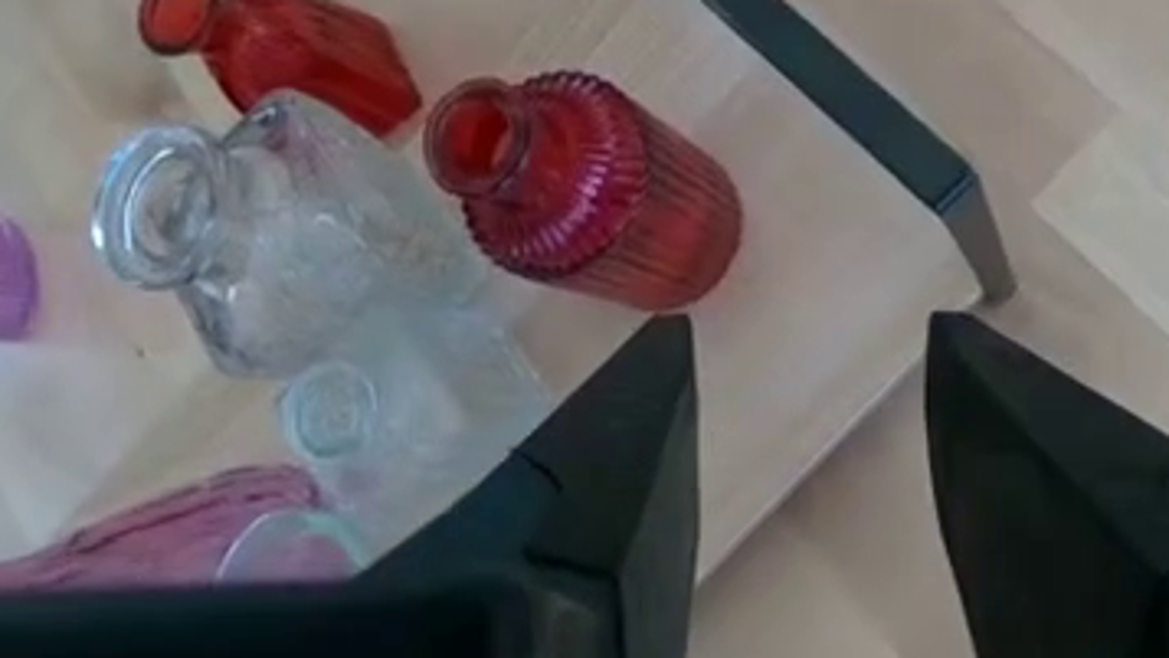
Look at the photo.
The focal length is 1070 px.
The camera is separated from the red vase near x=600, y=204 by 276 mm.
To grasp the red vase near x=600, y=204, the gripper must open about 54 mm.
